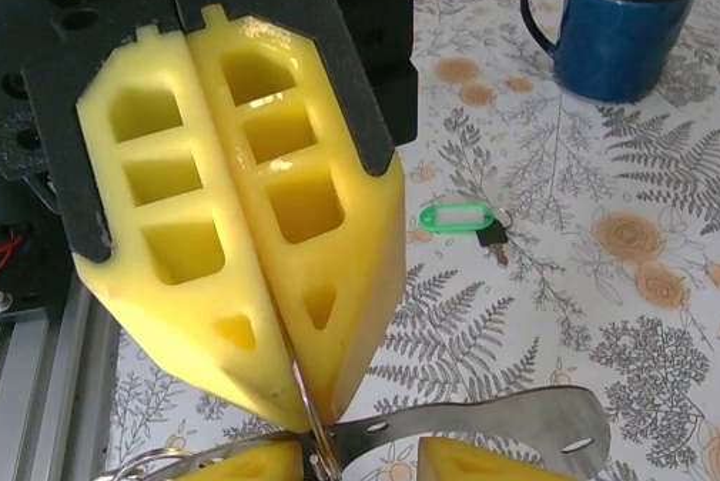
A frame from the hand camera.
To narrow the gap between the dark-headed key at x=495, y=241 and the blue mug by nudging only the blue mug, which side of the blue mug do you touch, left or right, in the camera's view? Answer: Right
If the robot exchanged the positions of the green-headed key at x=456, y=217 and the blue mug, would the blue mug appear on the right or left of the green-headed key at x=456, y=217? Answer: Left
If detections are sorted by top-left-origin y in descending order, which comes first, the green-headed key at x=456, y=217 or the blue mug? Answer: The green-headed key
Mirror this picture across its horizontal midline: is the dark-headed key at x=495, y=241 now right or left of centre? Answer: Right
